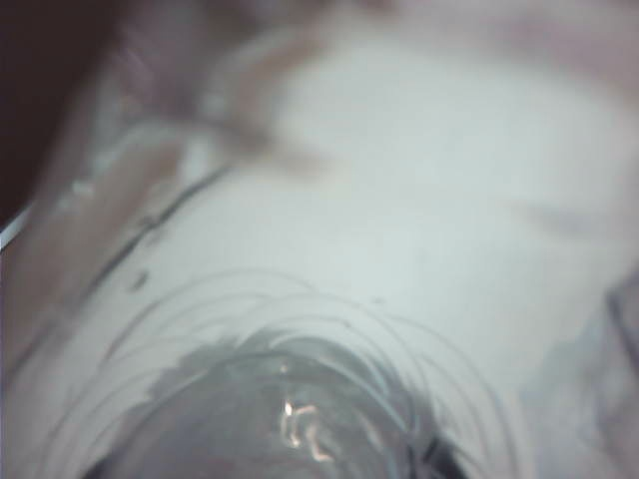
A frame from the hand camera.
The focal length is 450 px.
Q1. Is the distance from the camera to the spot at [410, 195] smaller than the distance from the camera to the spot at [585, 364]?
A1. No

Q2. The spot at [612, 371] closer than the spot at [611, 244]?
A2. Yes

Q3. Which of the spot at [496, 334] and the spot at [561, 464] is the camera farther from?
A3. The spot at [496, 334]

